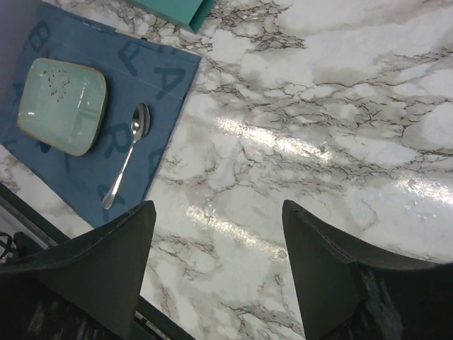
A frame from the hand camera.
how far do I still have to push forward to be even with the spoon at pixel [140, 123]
Looks like 9in.
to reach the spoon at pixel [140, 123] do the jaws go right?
no
